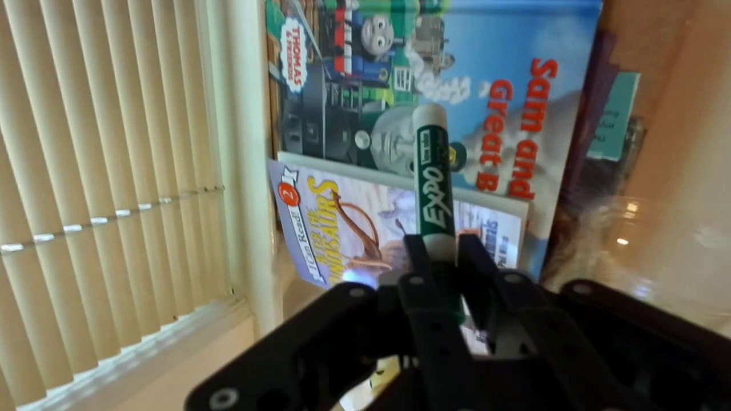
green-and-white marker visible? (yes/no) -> yes
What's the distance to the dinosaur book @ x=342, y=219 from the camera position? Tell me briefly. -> The dinosaur book @ x=342, y=219 appears at a camera distance of 14.4 inches.
